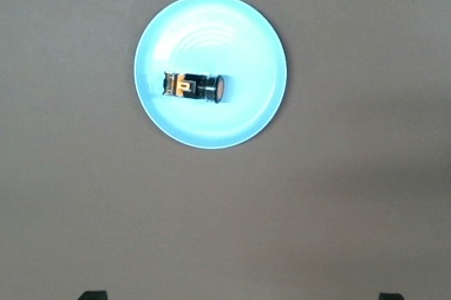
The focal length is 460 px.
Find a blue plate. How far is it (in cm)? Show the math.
Pixel: (214, 34)
Opposite edges: (135, 71), (286, 71)
Size in pixels = 286 − 135 = 151 px
Real size ≈ 18.5 cm
Distance = focal length × real size ÷ size in pixels = 460 × 18.5 ÷ 151 = 56.4 cm
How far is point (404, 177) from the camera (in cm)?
58.9
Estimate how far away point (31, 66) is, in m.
0.578
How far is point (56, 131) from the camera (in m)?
0.592
